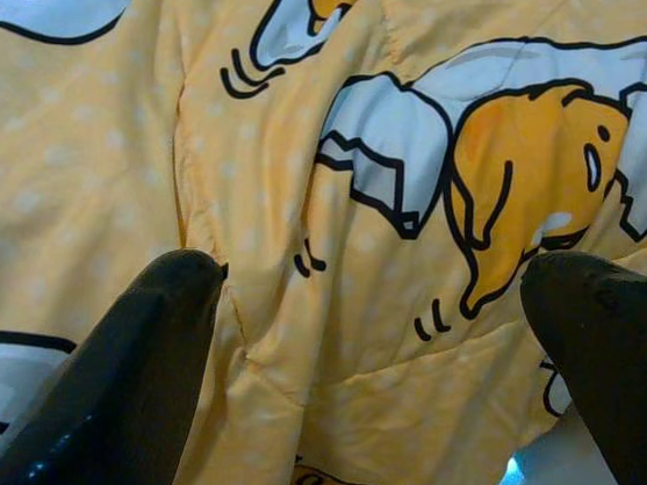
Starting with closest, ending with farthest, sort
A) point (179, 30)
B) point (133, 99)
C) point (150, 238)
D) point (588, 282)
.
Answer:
point (588, 282), point (150, 238), point (133, 99), point (179, 30)

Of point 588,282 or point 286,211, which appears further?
point 286,211

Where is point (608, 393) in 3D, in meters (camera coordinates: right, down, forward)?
(0.048, 0.025, 0.078)

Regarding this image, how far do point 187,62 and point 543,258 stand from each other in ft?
0.910

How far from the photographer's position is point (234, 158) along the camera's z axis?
27.0 cm

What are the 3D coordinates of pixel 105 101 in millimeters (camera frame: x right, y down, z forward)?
(-131, -85, 282)

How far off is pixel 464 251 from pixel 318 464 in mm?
192

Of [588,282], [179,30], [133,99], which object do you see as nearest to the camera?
[588,282]

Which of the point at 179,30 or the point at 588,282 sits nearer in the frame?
the point at 588,282

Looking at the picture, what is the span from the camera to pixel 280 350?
0.263 meters

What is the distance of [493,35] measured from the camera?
33.8 centimetres

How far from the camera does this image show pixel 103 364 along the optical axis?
0.207 feet

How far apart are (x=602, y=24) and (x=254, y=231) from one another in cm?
31.8

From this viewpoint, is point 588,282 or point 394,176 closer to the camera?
point 588,282

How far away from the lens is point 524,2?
1.184 ft

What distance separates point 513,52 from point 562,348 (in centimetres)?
30.1

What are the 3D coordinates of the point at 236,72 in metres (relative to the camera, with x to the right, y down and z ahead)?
(-0.056, -0.111, 0.304)

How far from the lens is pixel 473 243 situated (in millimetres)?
299

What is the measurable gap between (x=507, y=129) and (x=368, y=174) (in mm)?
105

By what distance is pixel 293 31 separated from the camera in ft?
1.096

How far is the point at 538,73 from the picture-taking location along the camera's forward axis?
1.063ft

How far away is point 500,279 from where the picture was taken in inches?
12.06

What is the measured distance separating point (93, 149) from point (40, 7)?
136 mm
